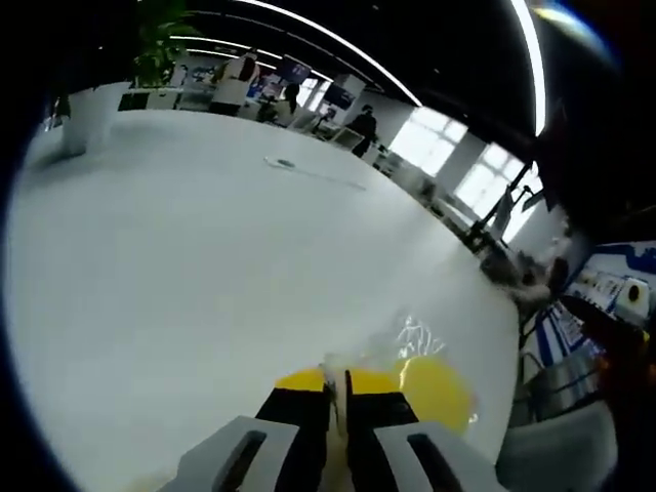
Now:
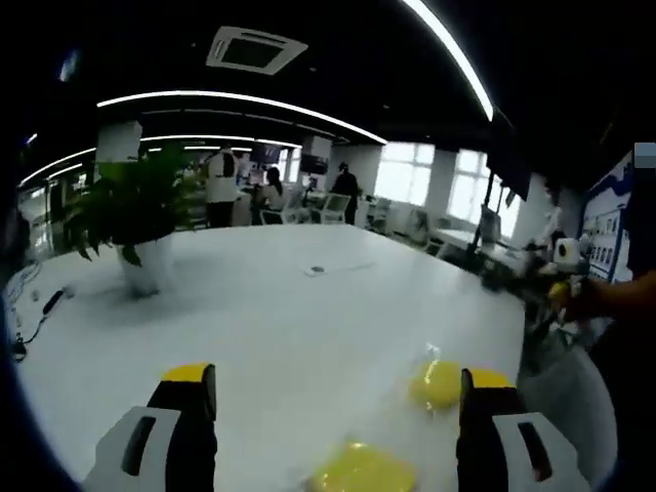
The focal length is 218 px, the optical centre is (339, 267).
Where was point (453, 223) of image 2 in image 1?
[457, 204]
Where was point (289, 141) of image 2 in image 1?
[322, 72]
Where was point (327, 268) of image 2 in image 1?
[299, 166]
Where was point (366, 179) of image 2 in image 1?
[386, 131]
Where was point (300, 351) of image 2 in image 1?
[173, 247]
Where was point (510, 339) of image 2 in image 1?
[506, 352]
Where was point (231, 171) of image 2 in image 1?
[247, 76]
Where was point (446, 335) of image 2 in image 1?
[436, 312]
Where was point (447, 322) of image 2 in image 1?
[439, 293]
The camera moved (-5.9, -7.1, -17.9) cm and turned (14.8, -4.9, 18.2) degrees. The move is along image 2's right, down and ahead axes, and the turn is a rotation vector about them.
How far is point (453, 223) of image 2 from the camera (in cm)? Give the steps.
Match in image 1: (457, 204)
Lens distortion: too large to triangulate
Depth by eye ≈ 428.4 cm
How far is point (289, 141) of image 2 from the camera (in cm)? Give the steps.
Match in image 1: (322, 72)
Lens distortion: too large to triangulate
Depth by eye ≈ 588.9 cm
